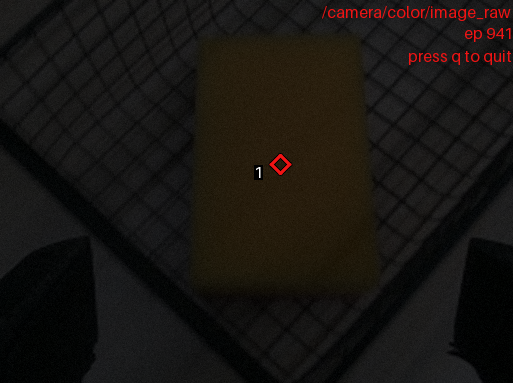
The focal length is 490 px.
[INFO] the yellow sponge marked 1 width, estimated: 66 mm
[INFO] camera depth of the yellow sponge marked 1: 188 mm
